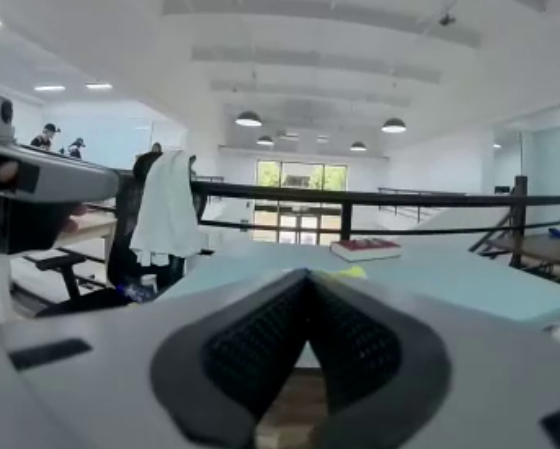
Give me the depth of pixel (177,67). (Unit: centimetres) Pixel (177,67) lies at roughly 398.8 cm from the camera.
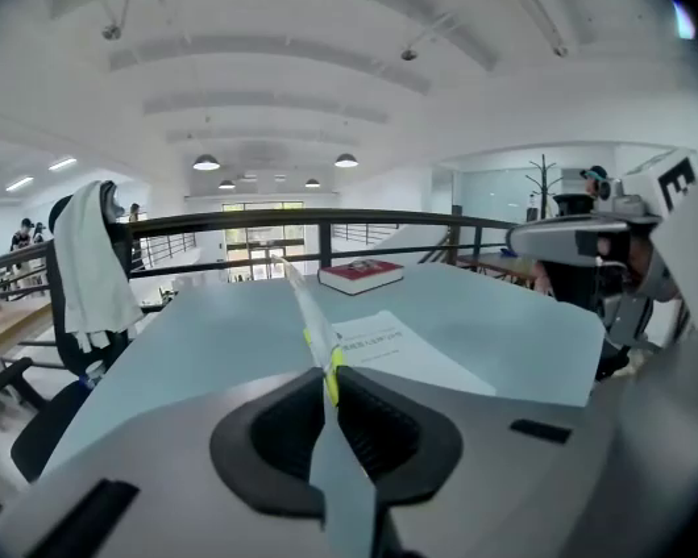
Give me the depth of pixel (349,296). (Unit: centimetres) Pixel (349,296) lies at roughly 57.2 cm from the camera.
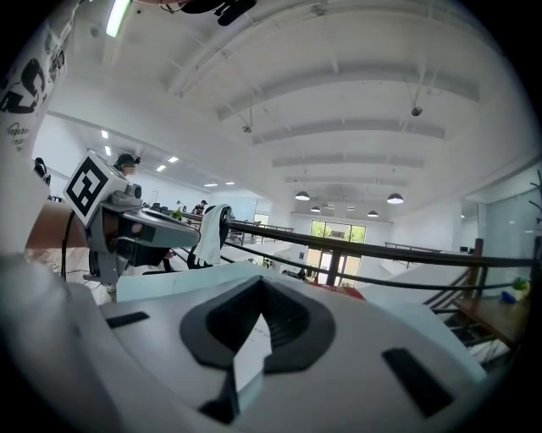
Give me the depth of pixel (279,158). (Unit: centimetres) Pixel (279,158) lies at roughly 455.4 cm from the camera.
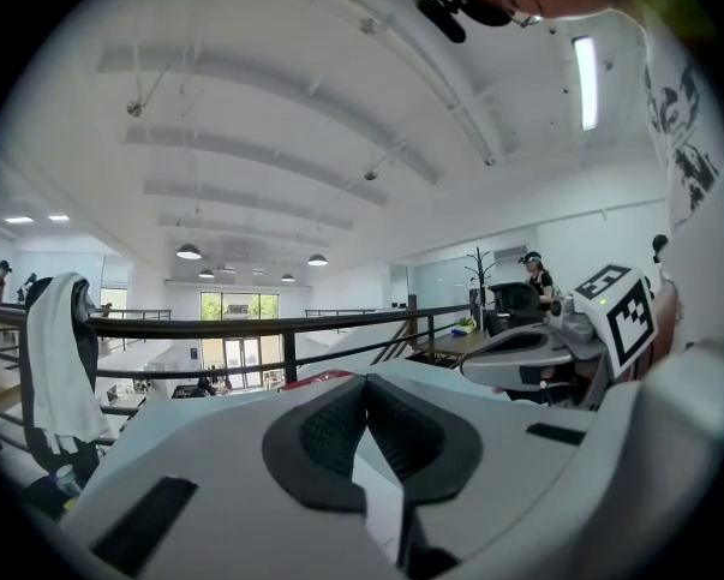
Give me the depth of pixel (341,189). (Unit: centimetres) Pixel (341,189) lies at roughly 359.0 cm from the camera.
